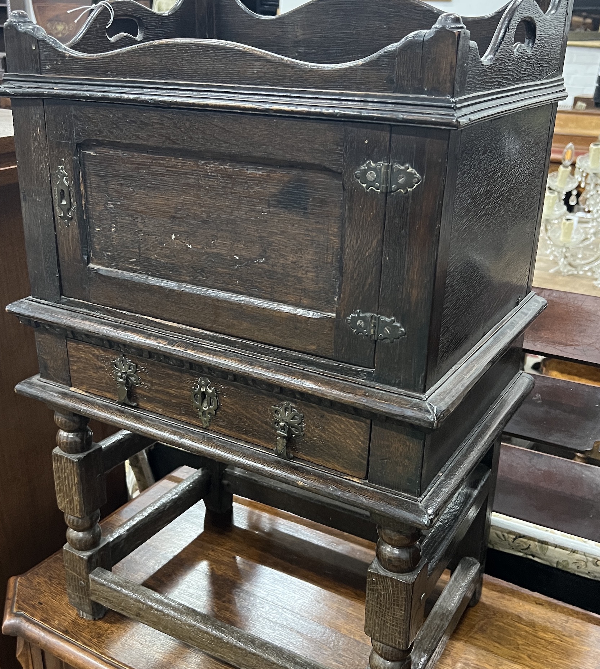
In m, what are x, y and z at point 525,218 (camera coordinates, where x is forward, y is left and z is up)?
(0.91, -0.28, 0.14)

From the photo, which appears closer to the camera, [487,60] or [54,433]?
[487,60]

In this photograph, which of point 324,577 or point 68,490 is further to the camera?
point 324,577

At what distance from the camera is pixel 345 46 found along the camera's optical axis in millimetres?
1024

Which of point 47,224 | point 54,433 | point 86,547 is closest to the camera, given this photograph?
point 47,224

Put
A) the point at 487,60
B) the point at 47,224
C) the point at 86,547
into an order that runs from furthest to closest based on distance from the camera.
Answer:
the point at 86,547, the point at 47,224, the point at 487,60

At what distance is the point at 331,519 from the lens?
1.23 m

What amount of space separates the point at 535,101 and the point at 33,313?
66 cm

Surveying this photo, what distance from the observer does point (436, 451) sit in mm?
775

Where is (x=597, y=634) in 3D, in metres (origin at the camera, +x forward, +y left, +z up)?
(1.11, -0.45, -0.45)

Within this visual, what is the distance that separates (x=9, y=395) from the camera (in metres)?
1.19

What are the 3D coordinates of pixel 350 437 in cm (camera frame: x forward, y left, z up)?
(79, -5, -11)

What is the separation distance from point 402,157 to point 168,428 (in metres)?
0.46

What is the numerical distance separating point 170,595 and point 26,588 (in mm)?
239

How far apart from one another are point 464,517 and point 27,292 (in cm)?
78

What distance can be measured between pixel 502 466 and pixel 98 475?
63.5 inches

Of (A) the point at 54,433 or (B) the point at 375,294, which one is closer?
(B) the point at 375,294

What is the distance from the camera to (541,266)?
3.70 meters

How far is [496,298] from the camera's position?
0.87 meters

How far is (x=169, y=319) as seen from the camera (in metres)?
0.86

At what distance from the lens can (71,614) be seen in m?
1.12

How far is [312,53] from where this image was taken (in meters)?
1.05

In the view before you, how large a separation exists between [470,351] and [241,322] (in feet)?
0.85
